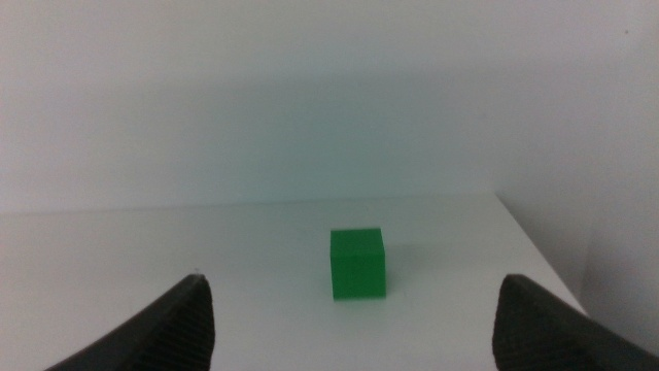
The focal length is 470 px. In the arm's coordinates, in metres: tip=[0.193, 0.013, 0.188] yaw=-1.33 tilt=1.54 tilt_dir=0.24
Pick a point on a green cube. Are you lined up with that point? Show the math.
Green cube: at (355, 243)
Spot straight below the gripper: below the image
Error right in the image ≈ 0.013 m
Error up in the image ≈ 0.290 m
Image right, in the arm's axes = (cos(yaw), sin(yaw)) = (cos(-1.33), sin(-1.33)) = (0.238, -0.971)
Image up, in the arm's axes = (-sin(yaw), cos(yaw)) = (0.971, 0.238)
Move = error right · image right + error up · image up = 0.013 · (0.238, -0.971) + 0.290 · (0.971, 0.238) = (0.285, 0.056) m
Goal = tip + move = (0.193, 0.013) + (0.285, 0.056) = (0.478, 0.069) m
Distance to move = √(0.285² + 0.056²) = 0.290 m
Lined up (within 0.02 m)? 0.290 ≥ 0.02, so no
